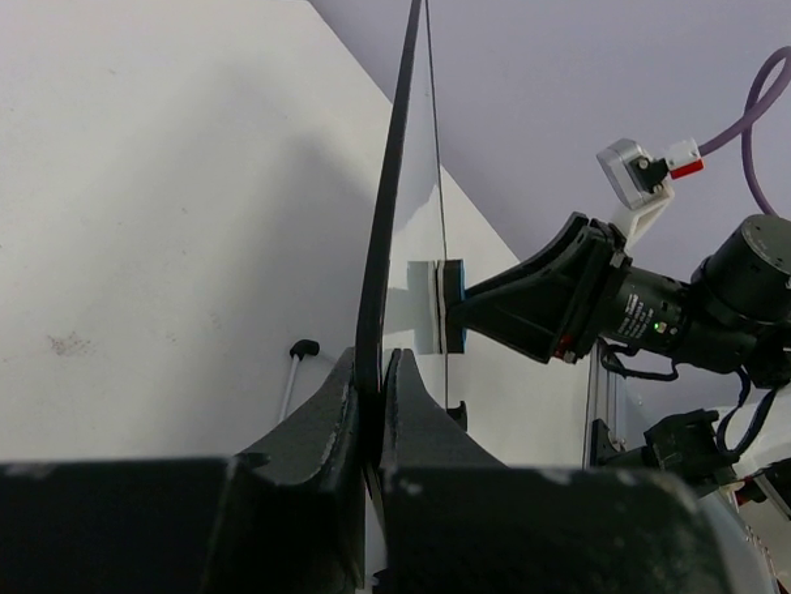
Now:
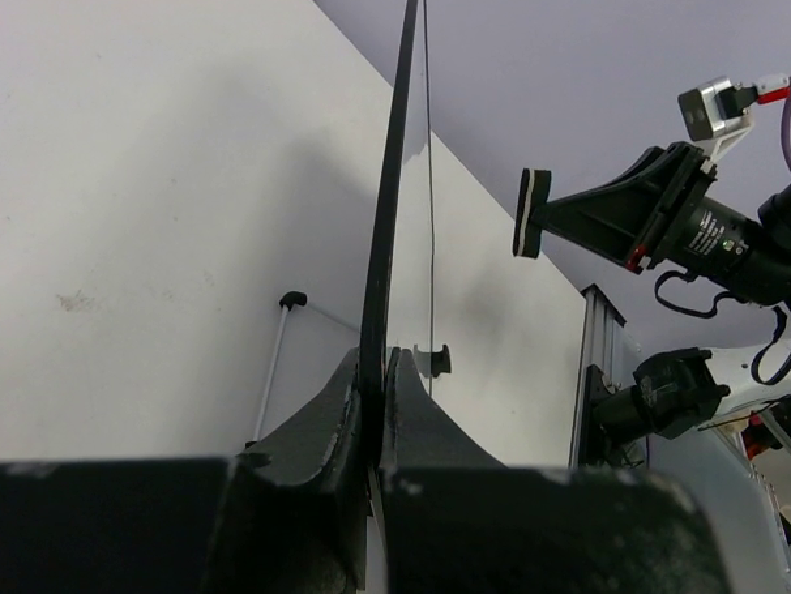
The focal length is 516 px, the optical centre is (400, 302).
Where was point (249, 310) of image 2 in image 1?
[259, 356]
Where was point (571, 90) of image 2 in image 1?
[587, 138]
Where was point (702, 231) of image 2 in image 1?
moved
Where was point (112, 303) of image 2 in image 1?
[110, 347]
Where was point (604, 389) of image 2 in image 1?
[611, 446]
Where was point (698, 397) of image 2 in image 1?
[718, 466]
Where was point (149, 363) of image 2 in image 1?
[147, 418]
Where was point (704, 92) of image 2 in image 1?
moved
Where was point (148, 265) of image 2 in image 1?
[151, 304]
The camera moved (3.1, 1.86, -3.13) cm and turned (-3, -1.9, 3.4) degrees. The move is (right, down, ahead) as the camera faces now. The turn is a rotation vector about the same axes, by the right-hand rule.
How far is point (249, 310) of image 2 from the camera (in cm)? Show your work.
Match in image 1: (259, 356)
Lens distortion: small
Corrected for the turn = (259, 356) rotated by (3, 1.9, -3.4) degrees = (280, 336)
Shift in x = 280 - 249 = 31 px
Pixels from centre = 280 - 400 = -120 px
Depth = (focal length * move right - pixels from centre * move ahead) / shift = (516 * 3.1 - (-120) * (-3.13)) / 31 = (1599.6 - 375.6) / 31 = 1224 / 31 = 39.5 cm
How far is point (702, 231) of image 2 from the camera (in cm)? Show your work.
Match in image 1: it moved, so can't triangulate
Depth ~ 38.5 cm
